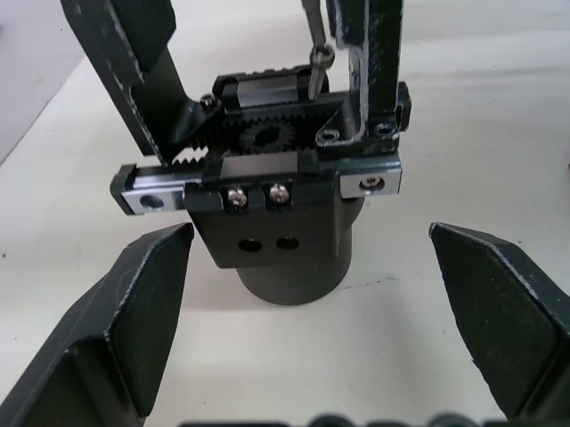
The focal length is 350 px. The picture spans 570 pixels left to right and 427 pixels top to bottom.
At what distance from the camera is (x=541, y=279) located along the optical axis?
0.07 m

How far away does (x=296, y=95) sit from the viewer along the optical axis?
102mm

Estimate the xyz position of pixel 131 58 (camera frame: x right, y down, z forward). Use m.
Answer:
(-0.029, -0.029, 0.066)

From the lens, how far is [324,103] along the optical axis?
0.329 feet

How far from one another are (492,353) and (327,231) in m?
0.04

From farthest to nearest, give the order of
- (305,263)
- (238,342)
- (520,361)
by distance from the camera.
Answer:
(238,342) > (305,263) > (520,361)

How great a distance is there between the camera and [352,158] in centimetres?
8.3

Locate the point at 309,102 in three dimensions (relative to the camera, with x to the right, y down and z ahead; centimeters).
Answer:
(0.7, -3.1, 10.1)

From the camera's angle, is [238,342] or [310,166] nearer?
[310,166]

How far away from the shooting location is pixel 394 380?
10.9cm

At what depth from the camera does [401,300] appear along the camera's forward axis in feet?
0.41

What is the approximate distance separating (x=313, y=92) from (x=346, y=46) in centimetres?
3.2

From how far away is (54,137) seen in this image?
0.23 metres

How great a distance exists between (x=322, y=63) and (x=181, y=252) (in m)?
0.06

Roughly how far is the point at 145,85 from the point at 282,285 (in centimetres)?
7.2

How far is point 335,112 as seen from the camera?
0.10 m

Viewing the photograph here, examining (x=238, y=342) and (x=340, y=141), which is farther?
(x=238, y=342)

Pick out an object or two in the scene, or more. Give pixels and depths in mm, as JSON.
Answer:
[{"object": "screw", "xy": [322, 59], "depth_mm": 91}]
